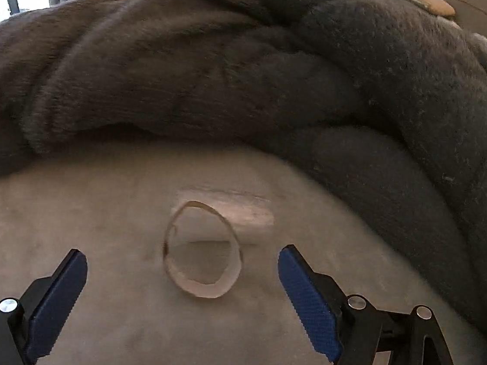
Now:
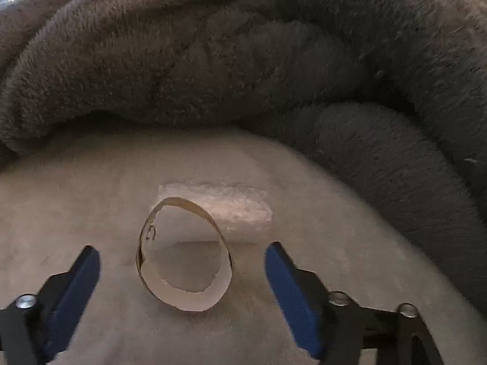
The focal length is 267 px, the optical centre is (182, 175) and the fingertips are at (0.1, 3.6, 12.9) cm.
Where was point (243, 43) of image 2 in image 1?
[255, 70]
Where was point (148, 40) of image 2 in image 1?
[173, 62]
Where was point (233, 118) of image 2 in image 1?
[241, 135]
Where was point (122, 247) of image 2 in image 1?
[141, 244]
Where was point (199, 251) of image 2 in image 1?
[210, 249]
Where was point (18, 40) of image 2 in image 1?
[52, 49]
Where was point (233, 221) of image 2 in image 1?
[242, 224]
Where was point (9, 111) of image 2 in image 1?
[42, 116]
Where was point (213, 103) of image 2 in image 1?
[226, 122]
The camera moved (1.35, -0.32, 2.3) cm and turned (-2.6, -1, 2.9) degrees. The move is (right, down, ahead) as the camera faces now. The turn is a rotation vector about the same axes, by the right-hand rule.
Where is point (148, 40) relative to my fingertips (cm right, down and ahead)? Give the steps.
In image 1: (173, 62)
Lens distortion: too large to triangulate
Estimated depth ≈ 13.9 cm
Right of the camera ≈ -2.0 cm
Down from the camera ≈ -7.8 cm
From the fingertips = (right, down, depth) - fingertips = (-2.0, -7.8, 13.9) - (0.1, 3.6, 12.9) = (-2.1, -11.4, 1.0) cm
Is that point where the fingertips would close? no
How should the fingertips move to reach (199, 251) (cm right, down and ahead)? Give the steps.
In image 1: (210, 249)
Lens distortion: small
Corrected for the turn = (210, 249) rotated by (2.6, 1, -2.9) degrees = (218, 235)
Disparity in x = 218 - 199 = 19 px
Pixels from centre = 218 - 182 = 36 px
Depth = (focal length × move right - pixels from centre × move ahead) / disparity = (267 × 1.35 - 36 × 2.3) / 19 = (360.45 - 82.8) / 19 = 277.65 / 19 = 14.6 cm
Right of the camera = (x - centre x) × depth / focal length = (199 - 182) × 14.6 / 267 = 0.9 cm
Down from the camera = (y - centre y) × depth / focal length = (251 - 175) × 14.6 / 267 = 4.2 cm
From the fingertips = (right, down, depth) - fingertips = (0.9, 4.2, 14.6) - (0.1, 3.6, 12.9) = (0.8, 0.6, 1.7) cm
Is that point where the fingertips would close? maybe
